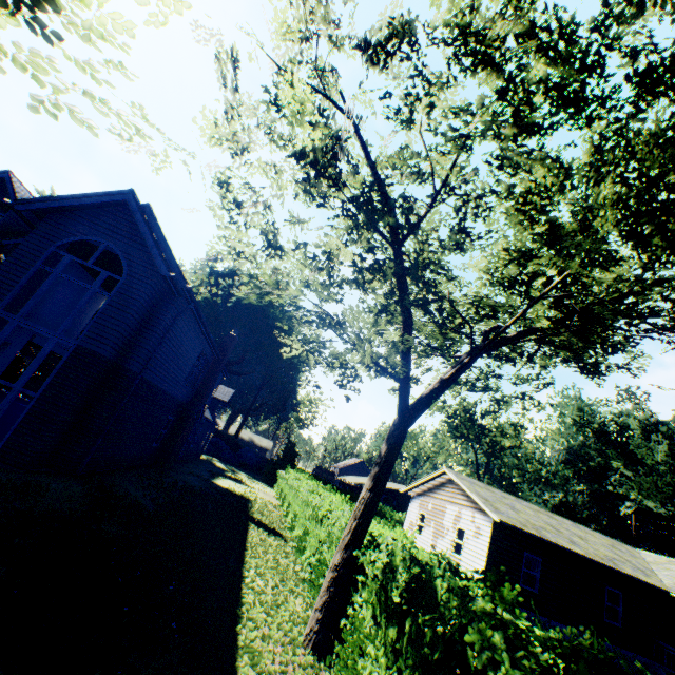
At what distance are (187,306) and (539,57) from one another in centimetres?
1281

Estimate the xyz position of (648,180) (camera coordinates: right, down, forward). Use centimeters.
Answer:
(511, -258, 555)

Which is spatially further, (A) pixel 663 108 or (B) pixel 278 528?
(B) pixel 278 528

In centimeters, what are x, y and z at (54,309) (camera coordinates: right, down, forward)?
(-1164, -115, 1387)

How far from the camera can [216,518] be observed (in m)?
13.1

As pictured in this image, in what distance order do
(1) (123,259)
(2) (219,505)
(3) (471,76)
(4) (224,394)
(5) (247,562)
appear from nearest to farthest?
1. (3) (471,76)
2. (5) (247,562)
3. (1) (123,259)
4. (2) (219,505)
5. (4) (224,394)

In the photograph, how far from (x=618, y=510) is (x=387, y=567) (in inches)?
3283

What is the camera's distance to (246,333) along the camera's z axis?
5650cm

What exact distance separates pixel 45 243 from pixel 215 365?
11604 millimetres

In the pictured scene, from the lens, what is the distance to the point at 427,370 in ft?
44.0

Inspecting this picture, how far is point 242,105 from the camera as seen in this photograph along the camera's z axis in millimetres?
6879

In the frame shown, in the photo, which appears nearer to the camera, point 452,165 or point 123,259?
point 452,165

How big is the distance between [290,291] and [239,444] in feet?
150

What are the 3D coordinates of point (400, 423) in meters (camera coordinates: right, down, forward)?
(1.58, 2.16, 8.48)

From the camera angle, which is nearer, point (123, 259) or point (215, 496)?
point (123, 259)

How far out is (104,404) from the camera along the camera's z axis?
1095 cm

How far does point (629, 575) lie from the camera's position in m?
17.2

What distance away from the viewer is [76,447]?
1043 centimetres

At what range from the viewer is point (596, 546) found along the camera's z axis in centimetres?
1972

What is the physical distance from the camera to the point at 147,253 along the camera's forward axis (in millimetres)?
11617

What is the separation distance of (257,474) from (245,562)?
3694 cm

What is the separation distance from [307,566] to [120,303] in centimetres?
1024

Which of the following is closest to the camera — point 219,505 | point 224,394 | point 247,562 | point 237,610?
point 237,610
